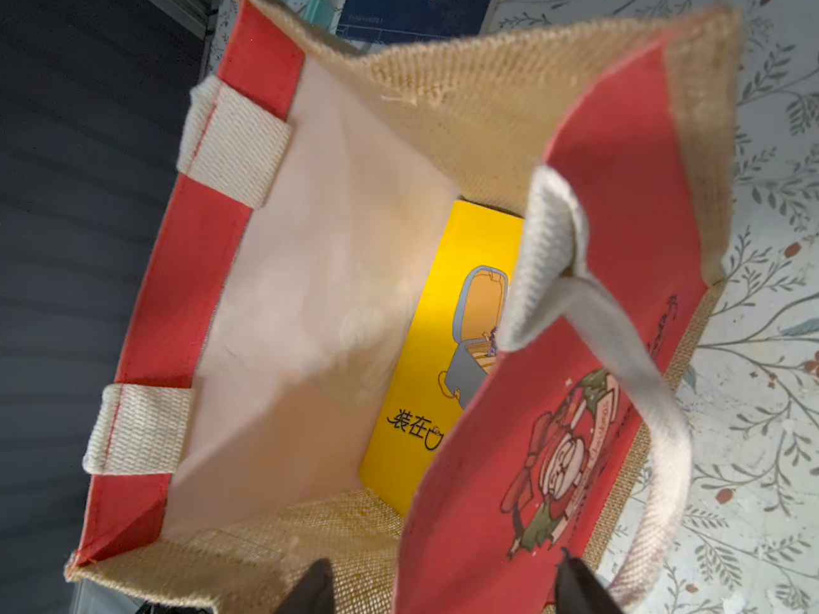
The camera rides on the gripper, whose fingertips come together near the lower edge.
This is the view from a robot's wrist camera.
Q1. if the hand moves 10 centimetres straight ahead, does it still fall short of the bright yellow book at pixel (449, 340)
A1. Yep.

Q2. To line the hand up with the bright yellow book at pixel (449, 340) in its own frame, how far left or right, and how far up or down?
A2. Left by 0.5 centimetres and down by 4.0 centimetres.

